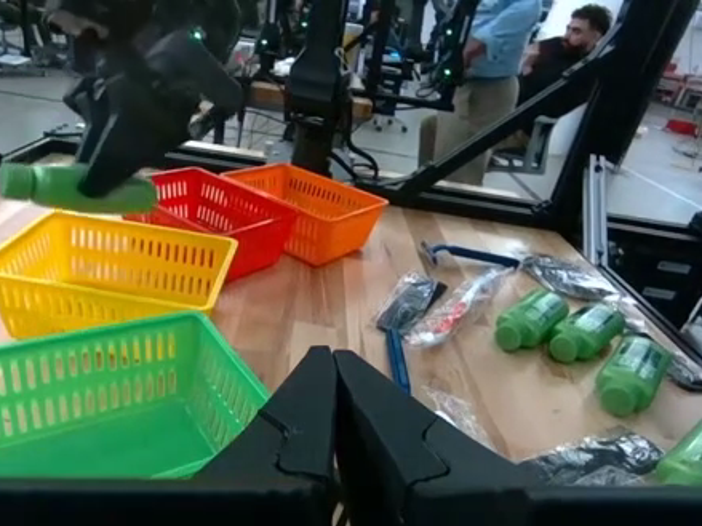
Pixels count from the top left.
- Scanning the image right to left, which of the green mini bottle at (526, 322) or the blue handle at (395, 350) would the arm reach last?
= the blue handle
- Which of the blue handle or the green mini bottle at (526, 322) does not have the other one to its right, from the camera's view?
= the green mini bottle
